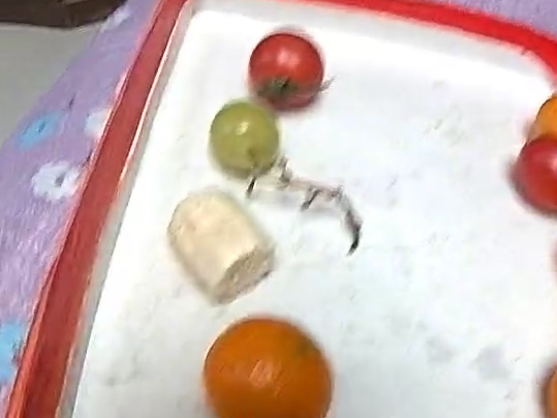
- Measure the width of the red tomato at (286, 65) from the image. Roughly is fine.
- 3 cm
- Can you estimate how far the green grape at (241, 130) is from the red tomato at (286, 65)?
1: 2 cm 2: 4 cm
- 2
- In this image, is the green grape at (241, 130) narrower than 4 cm?
1: No 2: Yes
- 2
- Please tell me the depth of the red tomato at (286, 65) as seen from the camera.
1: 41 cm 2: 8 cm 3: 14 cm 4: 24 cm
- 4
